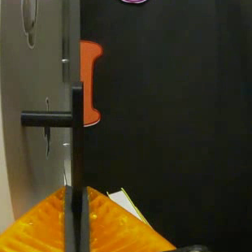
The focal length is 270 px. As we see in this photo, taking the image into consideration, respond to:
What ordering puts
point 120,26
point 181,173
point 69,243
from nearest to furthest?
point 69,243
point 120,26
point 181,173

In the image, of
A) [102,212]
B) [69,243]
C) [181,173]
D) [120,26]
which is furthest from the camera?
[181,173]

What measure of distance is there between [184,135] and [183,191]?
287mm

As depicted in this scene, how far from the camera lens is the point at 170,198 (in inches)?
41.09

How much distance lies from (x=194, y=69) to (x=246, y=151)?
39.5 centimetres

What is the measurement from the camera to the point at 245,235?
851 mm

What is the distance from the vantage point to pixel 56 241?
3.80 inches

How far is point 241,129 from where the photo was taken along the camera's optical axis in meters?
0.90

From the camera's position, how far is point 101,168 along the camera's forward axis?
34.92 inches

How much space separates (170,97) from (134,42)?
25.0 cm

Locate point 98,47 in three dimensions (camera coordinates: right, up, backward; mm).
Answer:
(-83, 272, -759)

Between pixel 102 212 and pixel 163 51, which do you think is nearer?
pixel 102 212

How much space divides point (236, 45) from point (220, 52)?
0.266 feet

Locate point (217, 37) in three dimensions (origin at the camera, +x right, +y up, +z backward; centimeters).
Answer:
(37.0, 36.1, -91.5)

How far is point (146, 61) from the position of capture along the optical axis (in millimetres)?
832

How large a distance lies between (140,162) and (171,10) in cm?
61.3

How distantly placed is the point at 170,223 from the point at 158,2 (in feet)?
3.36

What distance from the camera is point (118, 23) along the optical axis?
0.76m

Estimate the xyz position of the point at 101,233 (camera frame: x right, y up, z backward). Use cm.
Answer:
(-0.8, -5.3, -10.4)

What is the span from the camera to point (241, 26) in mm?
834

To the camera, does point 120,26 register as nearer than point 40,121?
No

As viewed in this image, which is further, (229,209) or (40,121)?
(229,209)

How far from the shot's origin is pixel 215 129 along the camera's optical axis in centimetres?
102.3
